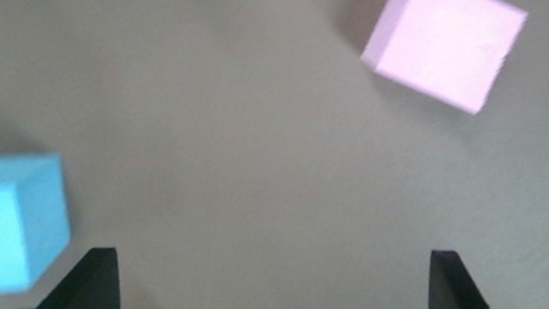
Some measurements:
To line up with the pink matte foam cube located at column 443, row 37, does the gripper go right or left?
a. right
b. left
a. right
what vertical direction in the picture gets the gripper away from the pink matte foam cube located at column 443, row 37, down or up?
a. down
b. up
a. down
